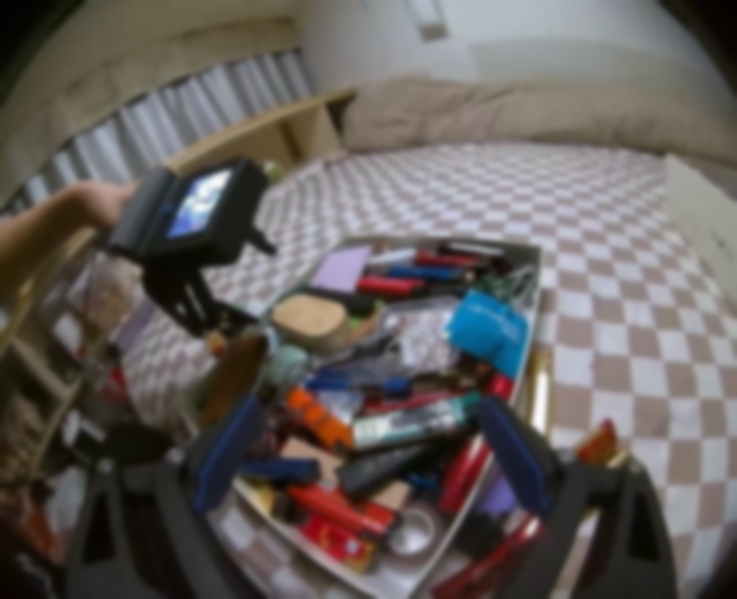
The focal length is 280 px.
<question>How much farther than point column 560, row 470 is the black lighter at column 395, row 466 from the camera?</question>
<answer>It's 8.7 cm farther away.</answer>
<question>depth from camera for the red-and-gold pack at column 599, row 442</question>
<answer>Close to 13.0 cm.</answer>
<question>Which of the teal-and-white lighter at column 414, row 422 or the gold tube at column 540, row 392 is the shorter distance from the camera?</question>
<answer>The teal-and-white lighter is closest.</answer>
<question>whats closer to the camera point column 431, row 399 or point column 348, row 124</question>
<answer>The closer one is point column 431, row 399.</answer>
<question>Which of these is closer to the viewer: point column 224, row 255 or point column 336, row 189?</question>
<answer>Point column 224, row 255 is nearer.</answer>
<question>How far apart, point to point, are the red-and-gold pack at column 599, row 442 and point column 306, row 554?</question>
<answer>It's about 21.9 cm.</answer>
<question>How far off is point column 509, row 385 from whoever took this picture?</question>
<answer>18.4 cm, roughly.</answer>
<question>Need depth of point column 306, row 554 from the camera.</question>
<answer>About 15.0 cm from the camera.</answer>
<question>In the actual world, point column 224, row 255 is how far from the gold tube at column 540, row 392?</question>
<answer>It's about 24.0 cm.</answer>
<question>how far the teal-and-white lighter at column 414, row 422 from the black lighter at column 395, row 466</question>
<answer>roughly 2.8 cm</answer>
